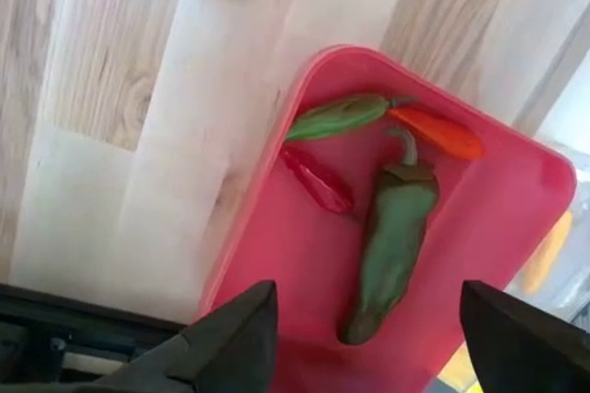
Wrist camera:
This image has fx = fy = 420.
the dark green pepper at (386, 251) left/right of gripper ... right
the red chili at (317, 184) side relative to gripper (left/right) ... left
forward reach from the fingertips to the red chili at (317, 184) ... 11.6cm
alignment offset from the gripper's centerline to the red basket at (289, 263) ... 3.6cm left / 4.8cm down
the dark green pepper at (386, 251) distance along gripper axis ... 10.3cm
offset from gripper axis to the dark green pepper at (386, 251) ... 1.8cm right / 2.9cm down
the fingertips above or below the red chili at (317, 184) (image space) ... below
